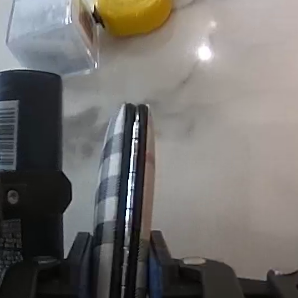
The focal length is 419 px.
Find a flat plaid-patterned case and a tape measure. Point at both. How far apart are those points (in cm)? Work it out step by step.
Flat plaid-patterned case: pixel (124, 192), depth ≈ 12.6 cm
Tape measure: pixel (135, 3), depth ≈ 25.9 cm
Offset in the image plane ≈ 10.6 cm
Depth offset = 25.9 - 12.6 = 13.3 cm
Total distance = sqrt(offset in the image plane^2 + depth offset^2) = sqrt(10.6^2 + 13.3^2) = 17.0 cm
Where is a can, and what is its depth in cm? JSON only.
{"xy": [21, 125], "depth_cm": 17.3}
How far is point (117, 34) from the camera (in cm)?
27.1
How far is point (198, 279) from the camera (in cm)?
9.1
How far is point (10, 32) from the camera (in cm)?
24.7
